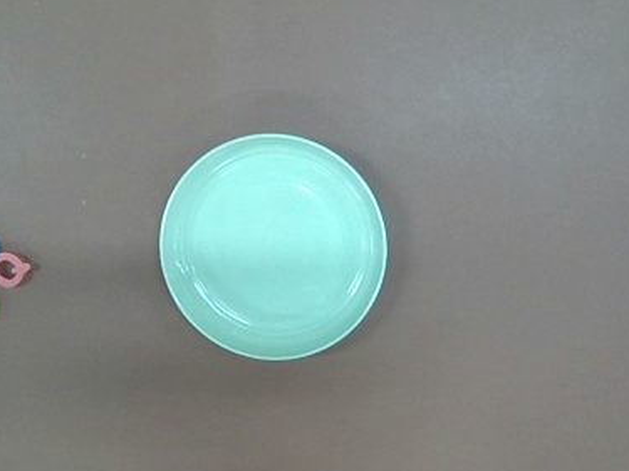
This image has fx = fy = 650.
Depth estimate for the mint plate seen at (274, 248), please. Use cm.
58.8 cm
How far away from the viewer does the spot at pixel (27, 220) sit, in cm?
61.3 cm
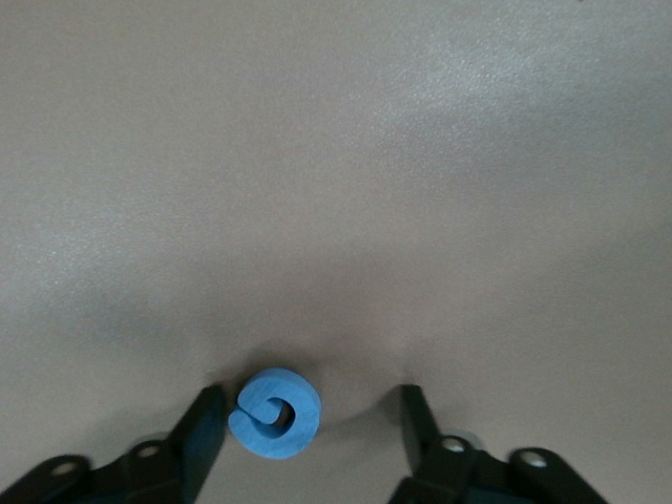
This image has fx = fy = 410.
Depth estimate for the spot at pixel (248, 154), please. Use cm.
14.1 cm
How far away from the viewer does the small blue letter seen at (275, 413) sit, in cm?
14.6 cm
